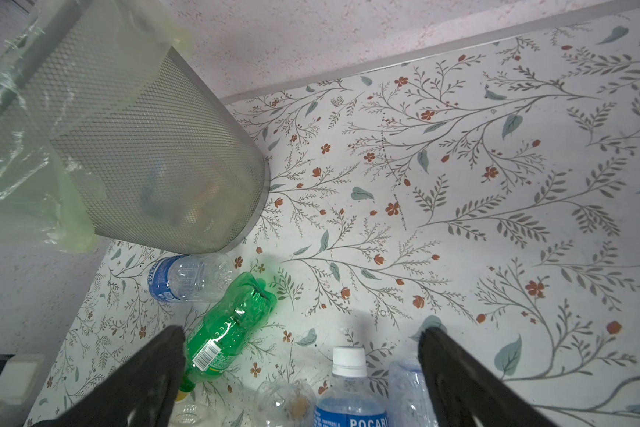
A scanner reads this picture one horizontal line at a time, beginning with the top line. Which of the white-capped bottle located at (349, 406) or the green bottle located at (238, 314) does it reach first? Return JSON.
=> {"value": "the green bottle"}
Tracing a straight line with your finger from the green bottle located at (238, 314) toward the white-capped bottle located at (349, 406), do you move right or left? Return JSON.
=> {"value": "right"}
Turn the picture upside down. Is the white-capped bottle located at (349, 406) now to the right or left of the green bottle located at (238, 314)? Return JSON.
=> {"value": "left"}
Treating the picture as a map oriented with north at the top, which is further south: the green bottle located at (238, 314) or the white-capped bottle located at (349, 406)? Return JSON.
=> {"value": "the white-capped bottle"}
